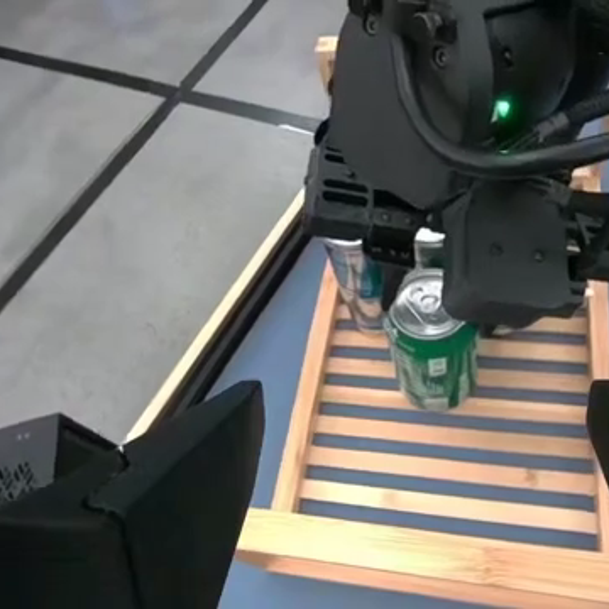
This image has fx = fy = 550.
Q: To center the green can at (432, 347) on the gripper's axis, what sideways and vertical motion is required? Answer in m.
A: 0.026 m to the right, then 0.091 m down
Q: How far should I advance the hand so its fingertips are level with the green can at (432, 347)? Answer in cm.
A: 23.2 cm
